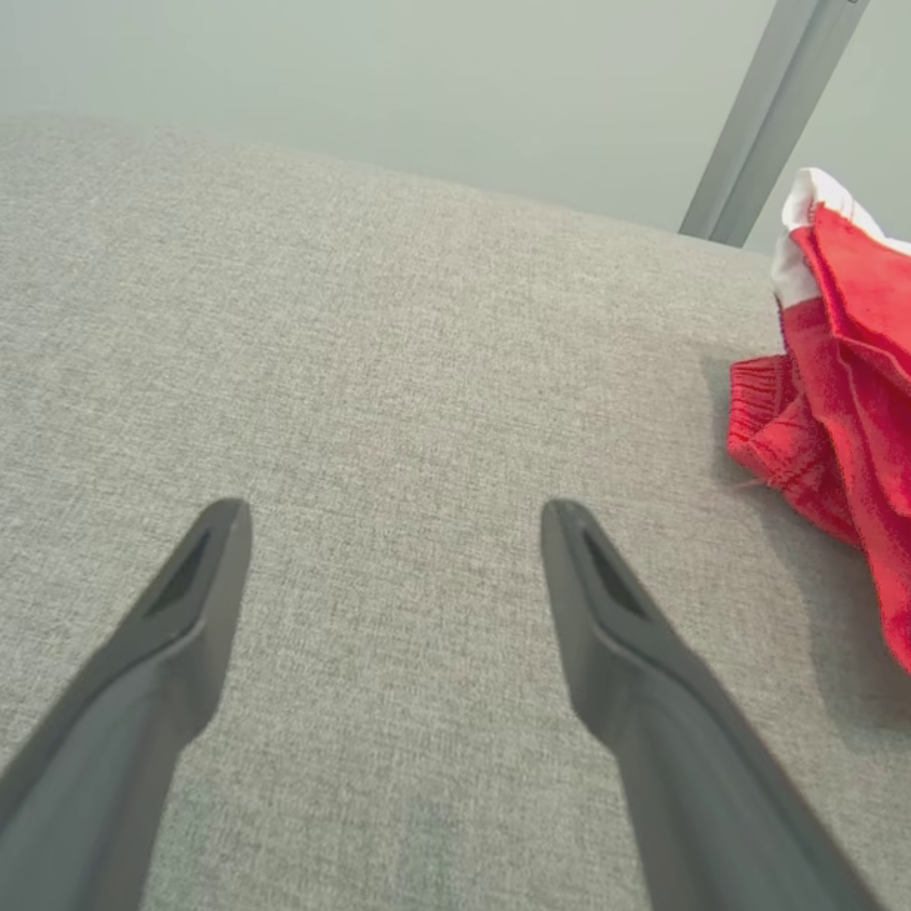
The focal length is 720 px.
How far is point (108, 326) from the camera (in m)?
0.248
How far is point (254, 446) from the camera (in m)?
0.214
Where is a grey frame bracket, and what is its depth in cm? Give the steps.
Position in the image: (745, 166)
Edges: (741, 86), (811, 115)
Size in pixels = sqrt((811 - 741)**2 + (115 - 86)**2) = 76 px
Physical size ~ 6.9 cm
Depth = focal length * physical size / size in pixels = 720 * 6.9 / 76 = 65.4 cm
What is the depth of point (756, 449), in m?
0.215
